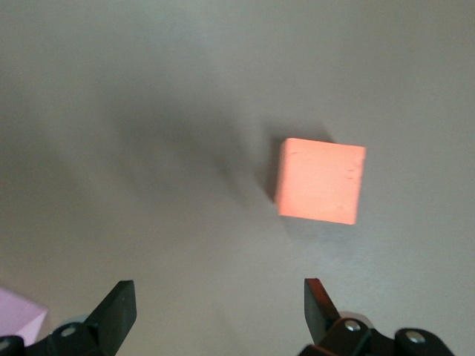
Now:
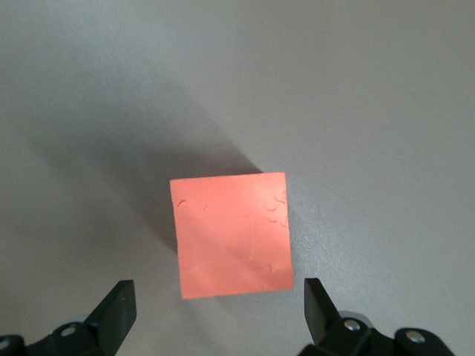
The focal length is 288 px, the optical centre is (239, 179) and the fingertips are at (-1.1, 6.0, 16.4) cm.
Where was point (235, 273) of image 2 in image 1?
[317, 206]
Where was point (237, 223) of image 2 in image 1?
[326, 174]
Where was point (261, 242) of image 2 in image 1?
[338, 190]
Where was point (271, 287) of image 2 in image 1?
[338, 220]
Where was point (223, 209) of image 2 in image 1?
[318, 163]
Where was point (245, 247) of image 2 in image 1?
[327, 191]
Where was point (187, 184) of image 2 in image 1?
[299, 142]
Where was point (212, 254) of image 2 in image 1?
[305, 190]
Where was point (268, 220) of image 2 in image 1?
[345, 176]
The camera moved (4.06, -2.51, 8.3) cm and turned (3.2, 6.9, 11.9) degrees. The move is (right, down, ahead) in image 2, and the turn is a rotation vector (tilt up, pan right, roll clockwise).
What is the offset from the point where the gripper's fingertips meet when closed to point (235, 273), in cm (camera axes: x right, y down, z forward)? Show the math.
In image 1: (317, 206)
Lens distortion: small
Corrected for the turn = (317, 206) rotated by (-3.2, -6.9, -11.9) degrees = (287, 208)
Parallax in y = 208 - 273 = -65 px
Pixels from centre = 208 - 179 = 29 px
Depth = (focal length * move down - pixels from centre * move ahead) / parallax = (288 * (-2.51) - 29 * 8.3) / (-65) = (-722.88 - 240.7) / (-65) = -963.58 / (-65) = 14.8 cm
Right of the camera = (x - centre x) * depth / focal length = (235 - 239) * 14.8 / 288 = -0.2 cm
Down from the camera = (y - centre y) * depth / focal length = (273 - 179) * 14.8 / 288 = 4.8 cm
From the fingertips = (right, down, depth) - fingertips = (-0.2, 4.8, 14.8) - (-1.1, 6.0, 16.4) = (0.9, -1.2, -1.6) cm
Between the fingers? maybe
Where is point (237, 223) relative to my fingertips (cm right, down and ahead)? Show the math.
In image 1: (326, 174)
Lens distortion: small
Corrected for the turn = (326, 174) rotated by (-3.2, -6.9, -11.9) degrees = (288, 176)
Parallax in x = 288 - 237 = 51 px
Pixels from centre = 288 - 239 = 49 px
Depth = (focal length * move right - pixels from centre * move ahead) / parallax = (288 * 4.06 - 49 * 8.3) / 51 = (1169.28 - 406.7) / 51 = 762.58 / 51 = 15.0 cm
Right of the camera = (x - centre x) * depth / focal length = (237 - 239) * 15.0 / 288 = -0.1 cm
Down from the camera = (y - centre y) * depth / focal length = (223 - 179) * 15.0 / 288 = 2.3 cm
From the fingertips = (right, down, depth) - fingertips = (-0.1, 2.3, 15.0) - (-1.1, 6.0, 16.4) = (1.0, -3.7, -1.4) cm
Between the fingers? no
